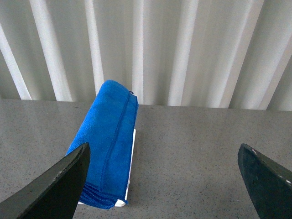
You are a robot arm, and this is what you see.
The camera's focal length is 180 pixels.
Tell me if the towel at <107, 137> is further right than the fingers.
No.
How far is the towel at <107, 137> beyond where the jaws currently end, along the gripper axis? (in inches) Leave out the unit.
7.2
